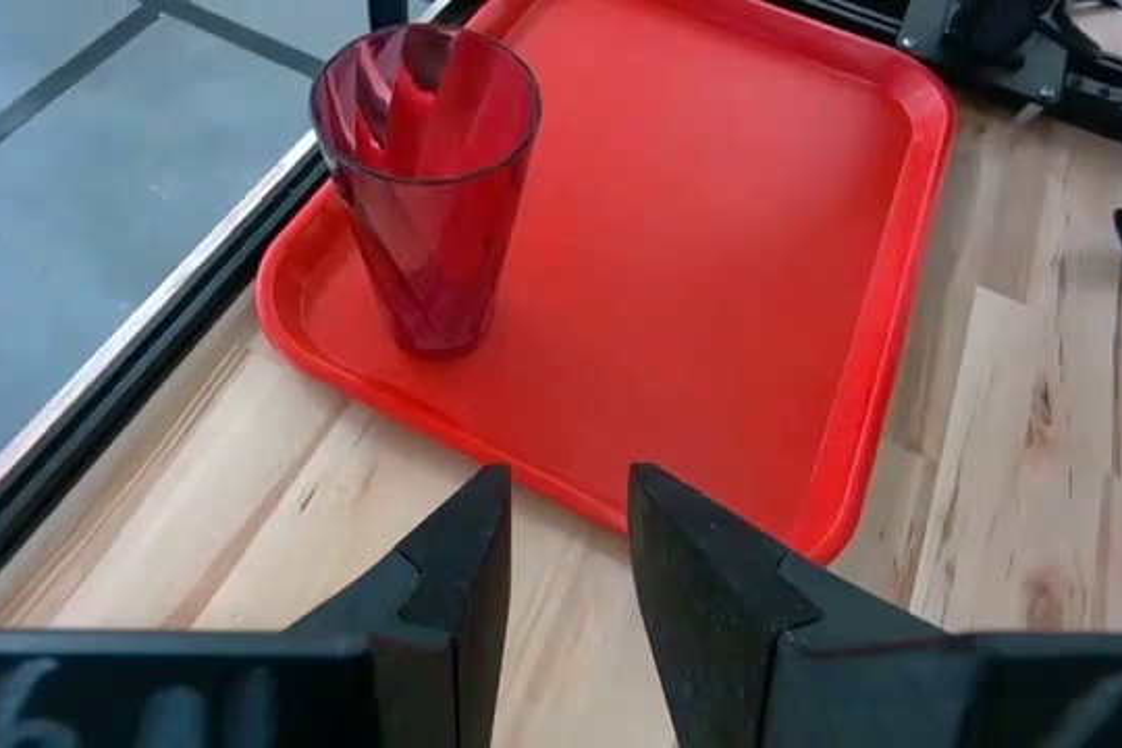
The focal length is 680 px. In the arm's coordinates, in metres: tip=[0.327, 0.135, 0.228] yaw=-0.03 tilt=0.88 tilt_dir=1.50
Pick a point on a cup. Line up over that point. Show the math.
Cup: at (424, 92)
Spot straight below the gripper: (513, 679)
Error right in the image ≈ -0.047 m
Error up in the image ≈ 0.225 m
Image right, in the arm's axes = (cos(yaw), sin(yaw)) = (cos(-0.03), sin(-0.03)) = (1.000, -0.030)
Image up, in the arm's axes = (-sin(yaw), cos(yaw)) = (0.030, 1.000)
Move = error right · image right + error up · image up = -0.047 · (1.000, -0.030) + 0.225 · (0.030, 1.000) = (-0.040, 0.226) m
New position = tip + move = (0.327, 0.135) + (-0.040, 0.226) = (0.287, 0.361) m
Distance to move = √((-0.040)² + 0.226²) = 0.230 m
Lined up before moving (within 0.02 m)? 0.230 ≥ 0.02, so no
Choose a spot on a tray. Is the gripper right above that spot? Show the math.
Tray: at (688, 352)
Spot straight below the gripper: (513, 679)
Error right in the image ≈ 0.105 m
Error up in the image ≈ 0.181 m
Image right, in the arm's axes = (cos(yaw), sin(yaw)) = (cos(-0.03), sin(-0.03)) = (1.000, -0.030)
Image up, in the arm's axes = (-sin(yaw), cos(yaw)) = (0.030, 1.000)
Move = error right · image right + error up · image up = 0.105 · (1.000, -0.030) + 0.181 · (0.030, 1.000) = (0.110, 0.178) m
New position = tip + move = (0.327, 0.135) + (0.110, 0.178) = (0.437, 0.313) m
Distance to move = √(0.110² + 0.178²) = 0.209 m
Lined up (within 0.02 m)? 0.209 ≥ 0.02, so no
